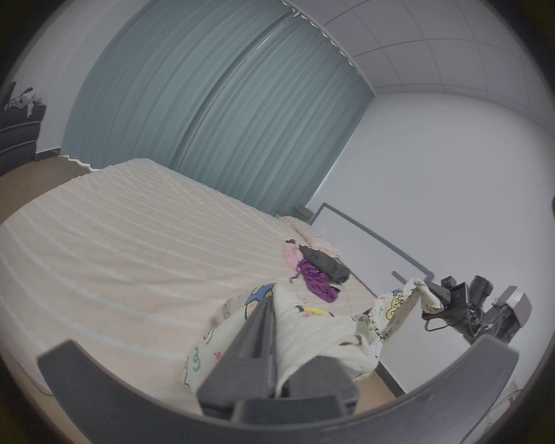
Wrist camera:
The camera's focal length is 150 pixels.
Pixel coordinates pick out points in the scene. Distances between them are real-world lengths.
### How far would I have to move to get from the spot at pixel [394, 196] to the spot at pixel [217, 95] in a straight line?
Measured in 3D, the distance from the spot at pixel [394, 196] to the spot at pixel [217, 95] is 2.01 m.

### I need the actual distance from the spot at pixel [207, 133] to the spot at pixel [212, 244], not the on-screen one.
The distance from the spot at pixel [207, 133] to the spot at pixel [212, 244] is 1.29 m.

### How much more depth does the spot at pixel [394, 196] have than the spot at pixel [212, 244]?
The spot at pixel [394, 196] is more remote from the camera than the spot at pixel [212, 244] by 0.64 m.

